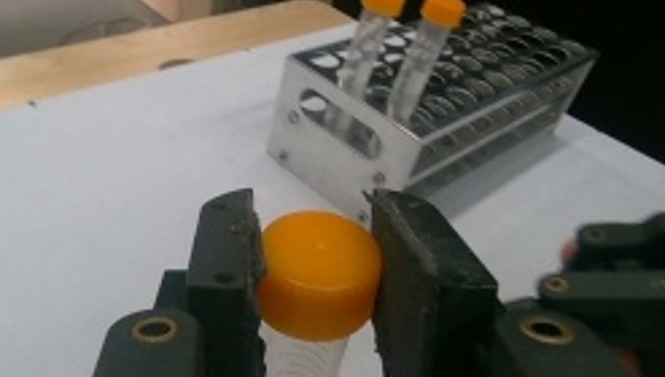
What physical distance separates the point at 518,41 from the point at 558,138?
101 mm

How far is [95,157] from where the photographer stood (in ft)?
1.167

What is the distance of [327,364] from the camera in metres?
0.106

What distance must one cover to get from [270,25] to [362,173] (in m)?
0.323

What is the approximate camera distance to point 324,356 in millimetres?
103

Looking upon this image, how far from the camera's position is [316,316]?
9.3cm

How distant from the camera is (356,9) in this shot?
152.1 cm

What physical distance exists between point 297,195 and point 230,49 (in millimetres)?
236

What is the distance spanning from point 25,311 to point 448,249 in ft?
0.781

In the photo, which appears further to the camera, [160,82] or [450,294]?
[160,82]

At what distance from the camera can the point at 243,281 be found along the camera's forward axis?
7.6 centimetres

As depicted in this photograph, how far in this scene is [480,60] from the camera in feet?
1.367

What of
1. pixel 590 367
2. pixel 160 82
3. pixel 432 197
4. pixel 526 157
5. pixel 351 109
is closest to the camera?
pixel 590 367

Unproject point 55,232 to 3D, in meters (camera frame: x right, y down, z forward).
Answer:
(-0.150, 0.023, 0.298)

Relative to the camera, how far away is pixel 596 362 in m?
0.068

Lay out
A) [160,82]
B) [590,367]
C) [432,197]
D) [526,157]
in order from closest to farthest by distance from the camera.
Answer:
[590,367], [432,197], [160,82], [526,157]

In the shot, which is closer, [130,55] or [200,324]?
[200,324]

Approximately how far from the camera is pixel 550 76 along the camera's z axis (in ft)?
1.417

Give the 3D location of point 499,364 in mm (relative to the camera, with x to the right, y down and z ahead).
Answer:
(20, 21, 72)

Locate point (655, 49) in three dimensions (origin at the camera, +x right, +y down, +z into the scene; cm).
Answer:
(51.0, -21.9, 102.9)

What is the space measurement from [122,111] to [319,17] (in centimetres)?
32.4

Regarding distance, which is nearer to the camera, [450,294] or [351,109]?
[450,294]

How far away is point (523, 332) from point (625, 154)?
1.651 feet
